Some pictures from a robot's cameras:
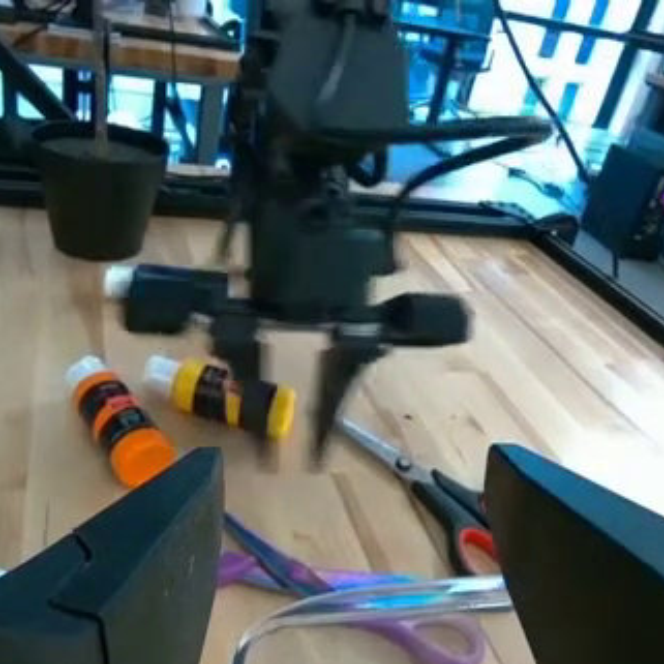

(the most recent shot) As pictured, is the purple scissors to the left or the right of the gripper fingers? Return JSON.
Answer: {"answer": "right"}
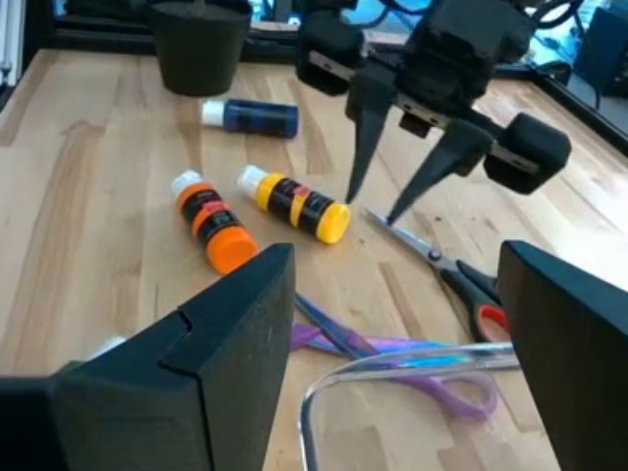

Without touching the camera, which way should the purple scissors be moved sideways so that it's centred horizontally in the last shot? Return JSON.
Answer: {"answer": "left"}
